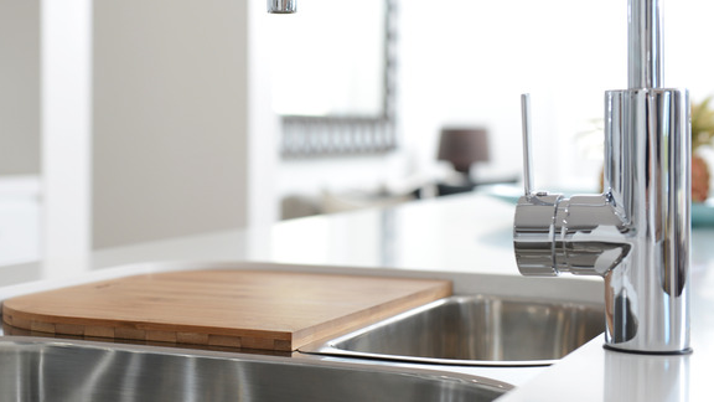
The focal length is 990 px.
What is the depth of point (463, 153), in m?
5.98
